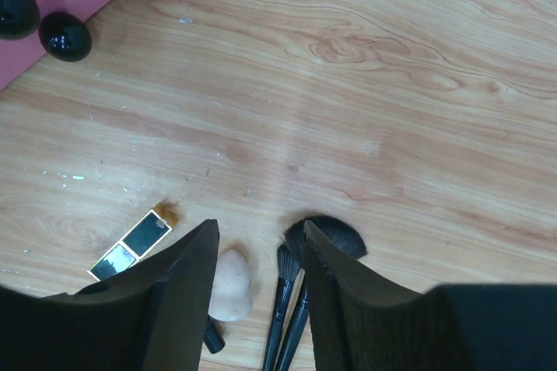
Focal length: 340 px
In this image, how far are the gripper's fingertips from the beige egg-shaped sponge located at 231,301?
=> 138mm away.
